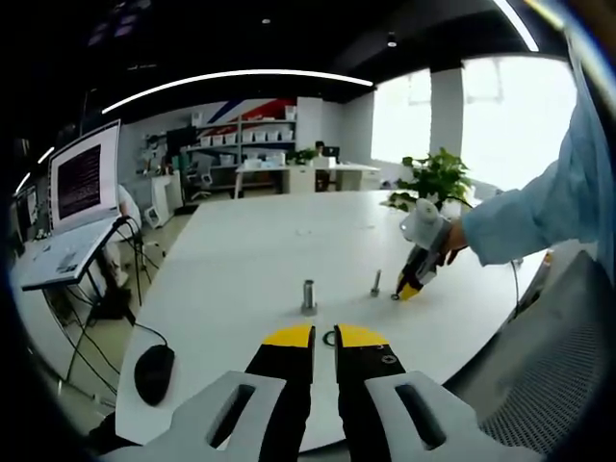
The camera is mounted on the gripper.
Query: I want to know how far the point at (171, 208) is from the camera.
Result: ~309 centimetres
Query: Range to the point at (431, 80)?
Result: ~215 centimetres
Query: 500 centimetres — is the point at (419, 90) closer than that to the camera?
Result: yep
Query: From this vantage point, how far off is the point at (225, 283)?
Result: ~42 centimetres
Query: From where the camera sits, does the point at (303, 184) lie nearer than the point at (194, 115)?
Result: yep
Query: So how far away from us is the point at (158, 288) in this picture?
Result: ~37 centimetres
